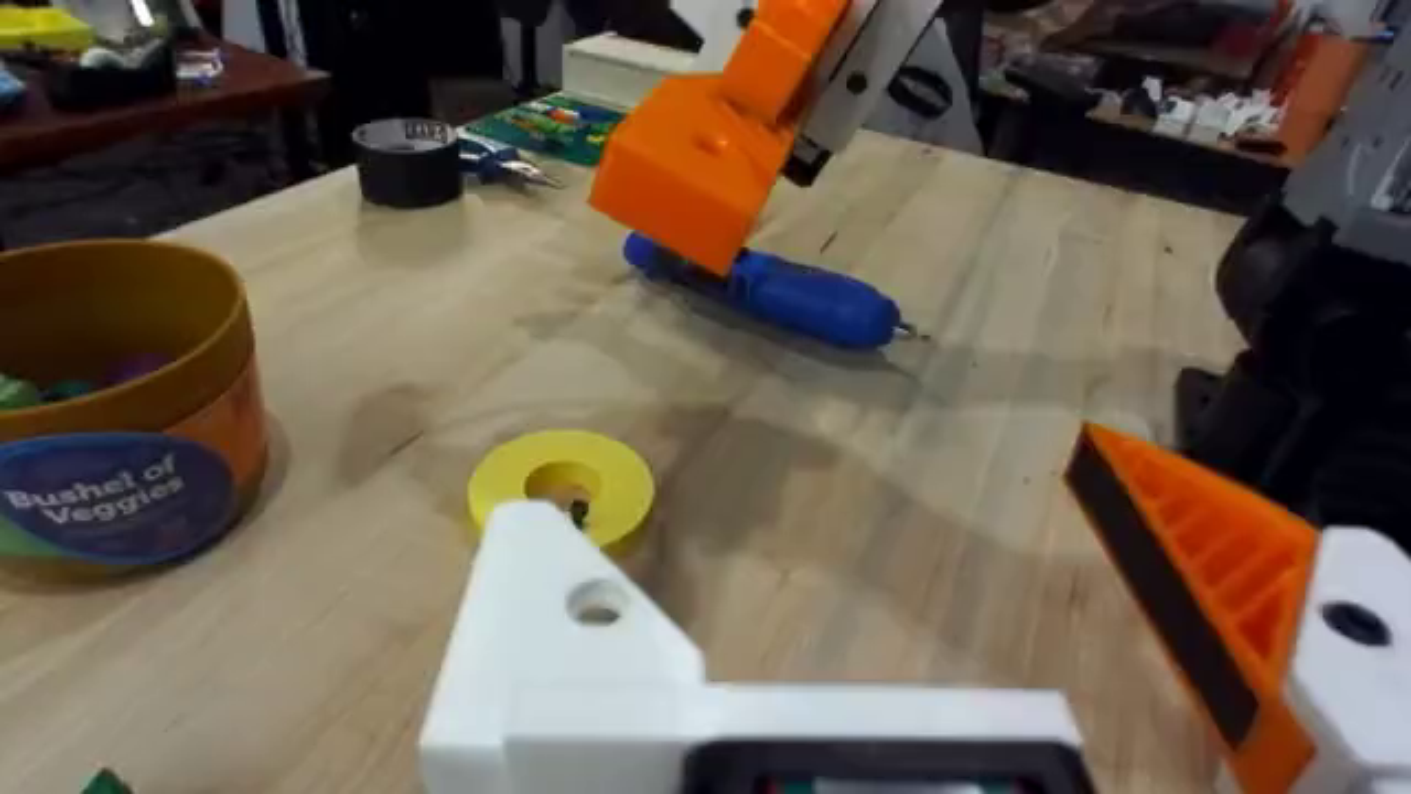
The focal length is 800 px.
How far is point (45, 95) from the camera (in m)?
1.09
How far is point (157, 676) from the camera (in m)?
0.31
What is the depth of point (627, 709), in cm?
10.5
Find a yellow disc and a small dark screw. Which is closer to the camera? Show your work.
Yellow disc: at (565, 466), depth ≈ 40.4 cm
Small dark screw: at (1350, 618), depth ≈ 14.1 cm
Depths: 14.1 < 40.4
Closer: small dark screw
